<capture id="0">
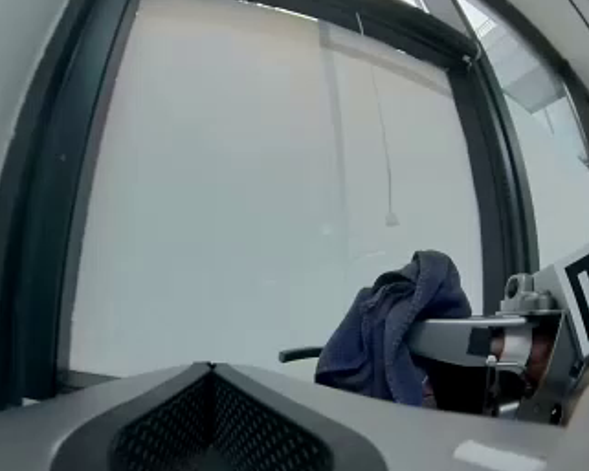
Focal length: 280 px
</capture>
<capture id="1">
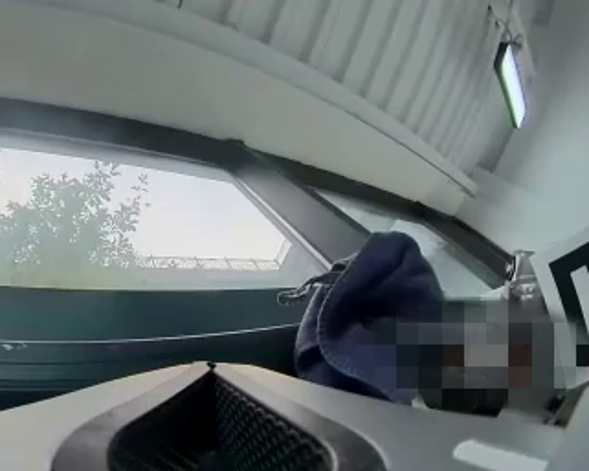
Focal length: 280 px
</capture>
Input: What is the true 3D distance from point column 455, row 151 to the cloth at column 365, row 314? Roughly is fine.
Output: ~121 inches
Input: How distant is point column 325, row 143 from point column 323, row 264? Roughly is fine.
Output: ~33 inches
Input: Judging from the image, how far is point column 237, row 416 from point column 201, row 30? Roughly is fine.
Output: ~42 inches
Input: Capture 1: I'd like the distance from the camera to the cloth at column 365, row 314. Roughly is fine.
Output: ~7 inches
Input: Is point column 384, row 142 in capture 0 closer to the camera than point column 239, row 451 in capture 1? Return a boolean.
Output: False
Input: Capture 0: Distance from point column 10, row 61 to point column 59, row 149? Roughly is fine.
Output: ~5 inches
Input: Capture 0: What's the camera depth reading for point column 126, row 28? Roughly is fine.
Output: ~14 inches
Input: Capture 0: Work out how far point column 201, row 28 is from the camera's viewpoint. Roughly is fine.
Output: ~18 inches
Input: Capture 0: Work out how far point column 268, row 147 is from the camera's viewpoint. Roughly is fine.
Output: ~18 inches
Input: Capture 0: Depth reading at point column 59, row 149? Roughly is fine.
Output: ~10 inches
